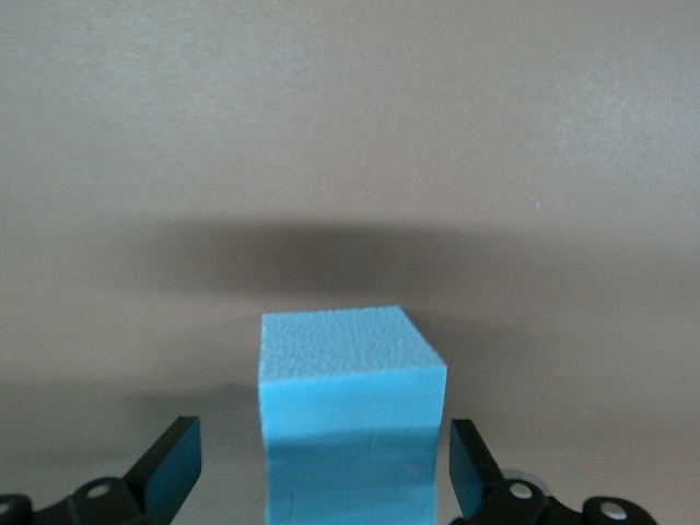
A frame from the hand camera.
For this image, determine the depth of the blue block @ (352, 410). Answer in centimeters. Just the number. 12.6
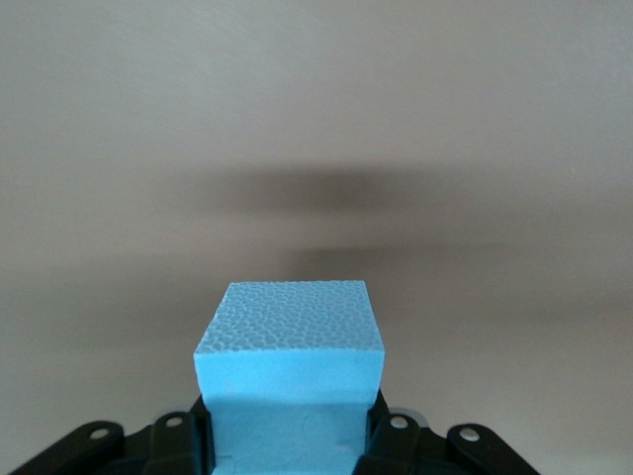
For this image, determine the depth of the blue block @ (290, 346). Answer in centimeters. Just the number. 11.9
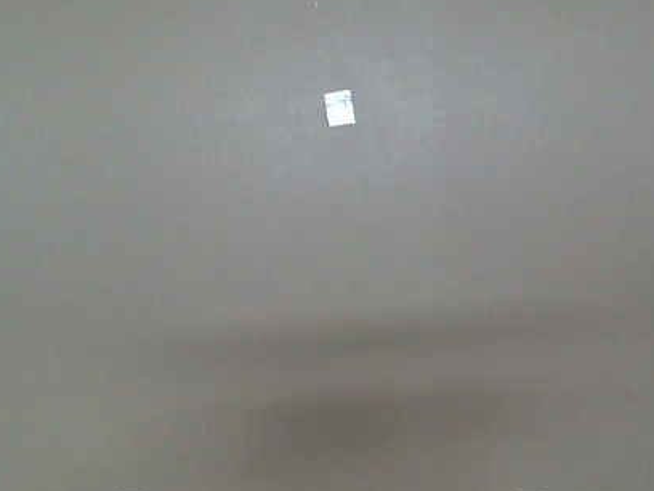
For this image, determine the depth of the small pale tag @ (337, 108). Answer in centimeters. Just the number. 56.9
